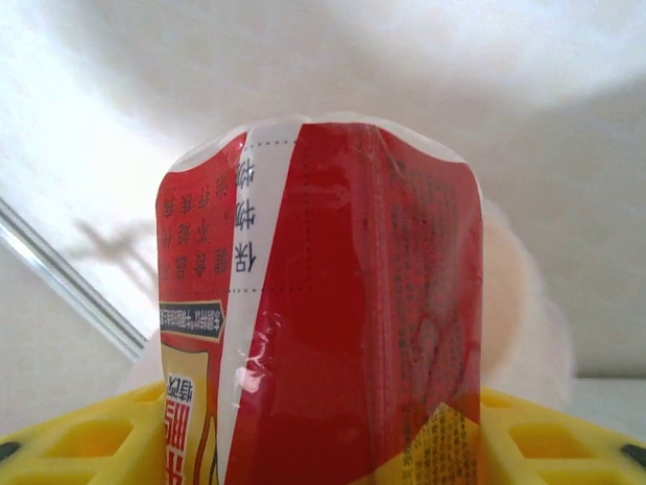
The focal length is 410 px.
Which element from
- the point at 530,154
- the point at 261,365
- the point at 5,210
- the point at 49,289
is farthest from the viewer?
the point at 49,289

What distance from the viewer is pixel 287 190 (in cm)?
6.3

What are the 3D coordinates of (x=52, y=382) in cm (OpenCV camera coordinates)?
(-49.1, 25.4, 73.3)

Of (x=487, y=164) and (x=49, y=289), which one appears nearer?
(x=487, y=164)

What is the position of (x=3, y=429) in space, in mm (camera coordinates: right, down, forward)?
(-525, 307, 663)

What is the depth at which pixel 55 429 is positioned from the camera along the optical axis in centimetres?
6.7

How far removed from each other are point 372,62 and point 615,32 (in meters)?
0.156

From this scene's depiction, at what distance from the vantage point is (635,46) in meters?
0.258

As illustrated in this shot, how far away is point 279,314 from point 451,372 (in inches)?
1.22

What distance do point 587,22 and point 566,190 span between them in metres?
0.126

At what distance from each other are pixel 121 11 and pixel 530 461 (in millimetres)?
429

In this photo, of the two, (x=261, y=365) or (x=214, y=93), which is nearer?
(x=261, y=365)

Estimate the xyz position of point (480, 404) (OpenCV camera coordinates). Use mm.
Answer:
(30, 31, 78)

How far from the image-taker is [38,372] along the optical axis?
717 mm

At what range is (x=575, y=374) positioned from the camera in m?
0.463

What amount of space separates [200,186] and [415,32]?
0.274 metres

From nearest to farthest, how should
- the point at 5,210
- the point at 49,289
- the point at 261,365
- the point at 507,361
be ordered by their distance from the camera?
the point at 261,365
the point at 507,361
the point at 5,210
the point at 49,289

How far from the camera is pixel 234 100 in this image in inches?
14.89

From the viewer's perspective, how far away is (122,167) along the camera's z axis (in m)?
0.499

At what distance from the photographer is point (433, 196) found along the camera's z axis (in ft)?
0.238

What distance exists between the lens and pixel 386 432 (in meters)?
0.061

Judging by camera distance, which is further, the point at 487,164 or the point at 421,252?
the point at 487,164

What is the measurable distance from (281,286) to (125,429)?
0.038 m
